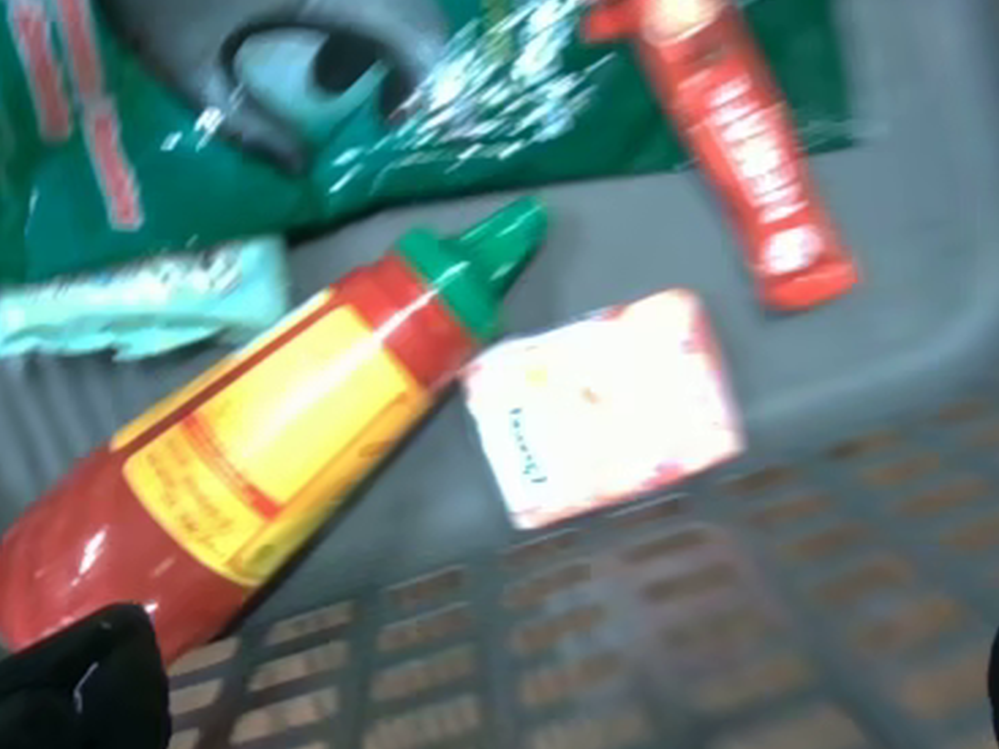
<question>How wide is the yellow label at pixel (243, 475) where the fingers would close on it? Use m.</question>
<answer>0.041m or so.</answer>
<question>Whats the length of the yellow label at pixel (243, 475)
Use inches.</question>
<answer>Looks like 2.8in.</answer>
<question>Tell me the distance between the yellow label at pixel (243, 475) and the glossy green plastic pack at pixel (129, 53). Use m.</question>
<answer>roughly 0.110m</answer>
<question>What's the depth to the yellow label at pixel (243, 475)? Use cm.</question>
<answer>Roughly 23.0cm.</answer>
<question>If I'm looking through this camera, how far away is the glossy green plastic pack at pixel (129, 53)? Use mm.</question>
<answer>It's roughly 218mm from the lens.</answer>
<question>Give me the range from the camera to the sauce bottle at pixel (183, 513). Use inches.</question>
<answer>It's 8.9in away.</answer>
